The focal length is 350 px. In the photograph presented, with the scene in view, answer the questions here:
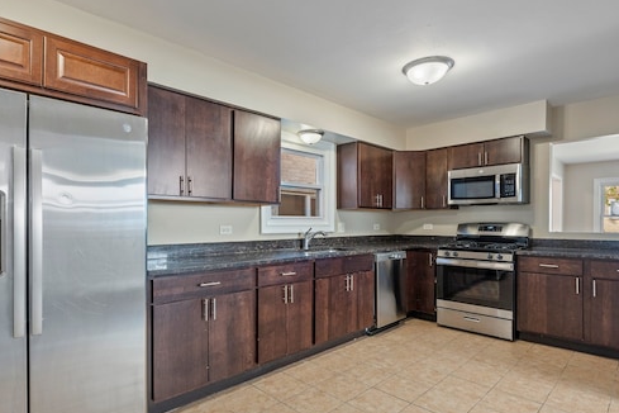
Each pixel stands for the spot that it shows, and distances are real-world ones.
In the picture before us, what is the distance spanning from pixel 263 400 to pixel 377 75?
9.33 feet

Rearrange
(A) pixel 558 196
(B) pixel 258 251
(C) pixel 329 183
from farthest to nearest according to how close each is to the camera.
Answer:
(A) pixel 558 196 > (C) pixel 329 183 > (B) pixel 258 251

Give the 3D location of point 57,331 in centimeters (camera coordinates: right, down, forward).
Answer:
(-123, 61, 165)

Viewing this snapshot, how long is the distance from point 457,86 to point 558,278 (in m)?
2.10

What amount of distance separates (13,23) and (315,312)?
9.01ft

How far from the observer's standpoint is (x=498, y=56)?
2.95 meters

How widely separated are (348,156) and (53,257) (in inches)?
129

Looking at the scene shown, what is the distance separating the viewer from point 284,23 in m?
2.45

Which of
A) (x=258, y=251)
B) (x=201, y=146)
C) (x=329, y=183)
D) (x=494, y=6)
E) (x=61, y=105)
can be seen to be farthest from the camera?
(x=329, y=183)

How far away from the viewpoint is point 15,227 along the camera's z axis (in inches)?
61.3

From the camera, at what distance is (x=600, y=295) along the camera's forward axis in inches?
130

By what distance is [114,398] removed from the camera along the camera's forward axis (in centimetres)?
182

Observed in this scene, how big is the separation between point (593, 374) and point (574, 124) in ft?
8.43

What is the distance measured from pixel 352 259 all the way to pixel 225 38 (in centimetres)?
223

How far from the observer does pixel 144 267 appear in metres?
1.97

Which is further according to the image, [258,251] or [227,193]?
[258,251]

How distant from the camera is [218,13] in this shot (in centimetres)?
232

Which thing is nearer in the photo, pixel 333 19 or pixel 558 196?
pixel 333 19

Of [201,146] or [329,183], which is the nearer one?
[201,146]

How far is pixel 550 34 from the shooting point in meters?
2.64

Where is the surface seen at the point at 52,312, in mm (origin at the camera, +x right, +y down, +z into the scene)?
(-1245, 513, 1636)

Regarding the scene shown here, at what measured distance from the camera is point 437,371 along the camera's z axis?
9.54 feet

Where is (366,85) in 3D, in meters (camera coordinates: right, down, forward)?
(0.54, -1.16, 3.55)
